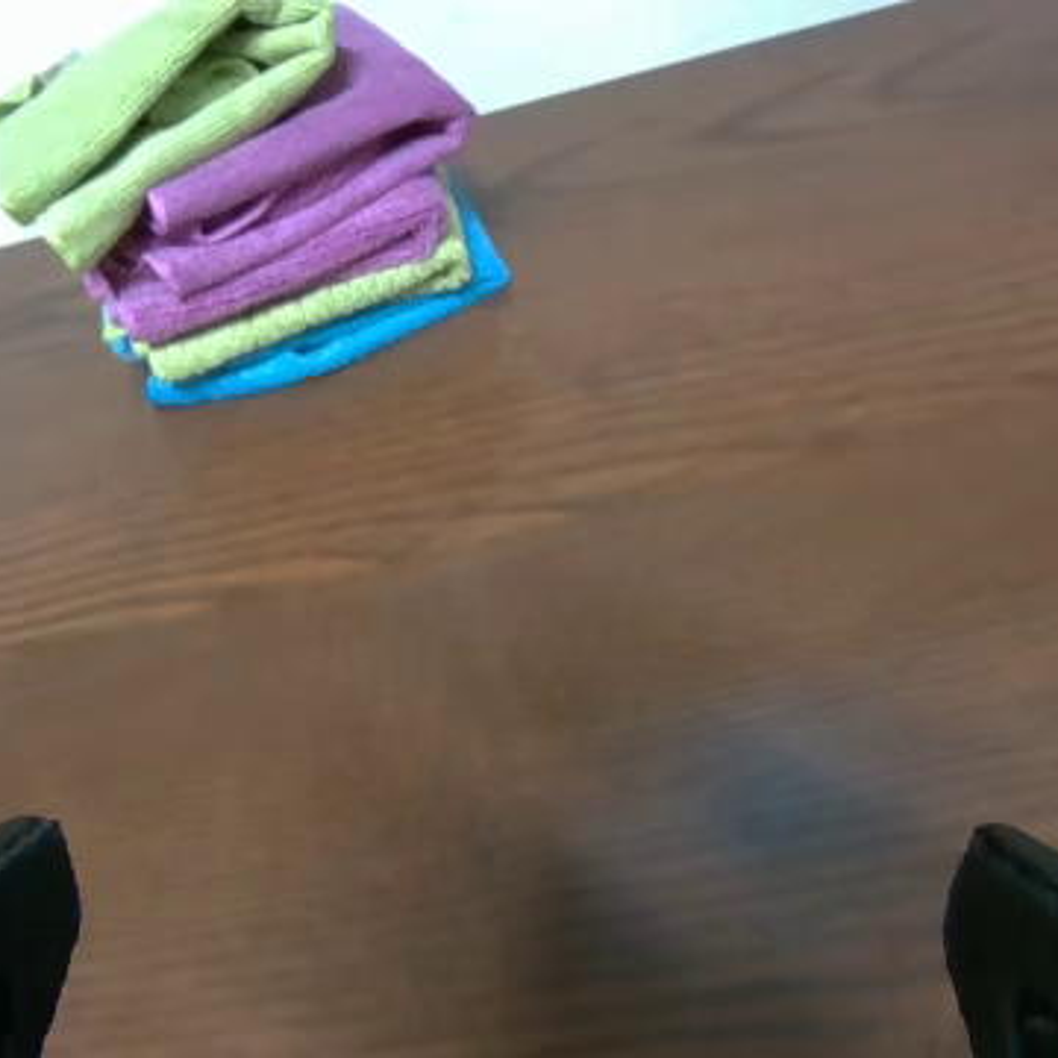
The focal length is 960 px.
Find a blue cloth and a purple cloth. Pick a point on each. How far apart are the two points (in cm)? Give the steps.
Blue cloth: at (348, 339), depth ≈ 42.7 cm
Purple cloth: at (312, 207), depth ≈ 39.3 cm
Offset across the image ≈ 4.9 cm
Depth offset = 42.7 − 39.3 = 3.4 cm
Total distance = √(offset across the image² + depth offset²) = √(4.9² + 3.4²) = 6.0 cm
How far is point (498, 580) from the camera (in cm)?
32.7
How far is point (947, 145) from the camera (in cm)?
45.0
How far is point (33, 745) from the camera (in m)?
0.321
